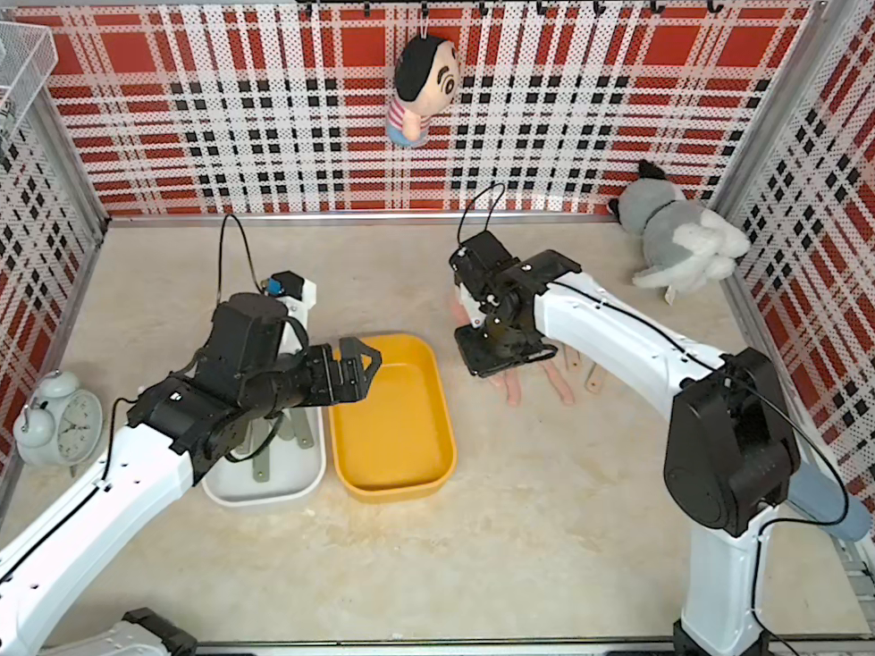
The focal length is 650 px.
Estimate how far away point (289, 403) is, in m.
0.670
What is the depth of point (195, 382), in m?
0.603
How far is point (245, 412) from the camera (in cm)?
58.3
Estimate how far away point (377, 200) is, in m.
1.281
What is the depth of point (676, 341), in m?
0.562
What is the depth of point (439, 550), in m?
0.856
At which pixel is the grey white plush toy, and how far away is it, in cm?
(687, 246), 103.9 cm
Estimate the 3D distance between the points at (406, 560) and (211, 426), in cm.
42.7
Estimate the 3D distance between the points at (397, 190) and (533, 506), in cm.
63.9
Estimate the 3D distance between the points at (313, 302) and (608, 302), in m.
0.310
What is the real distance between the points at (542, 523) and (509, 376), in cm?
22.7
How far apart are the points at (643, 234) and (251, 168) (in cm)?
70.8
